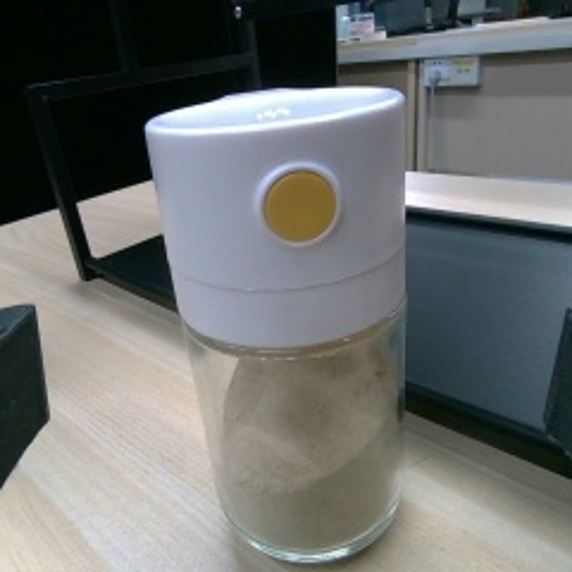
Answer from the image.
The span of the yellow button from edge to edge is 1.5 cm.
The yellow button sits 11.2 cm from the camera.
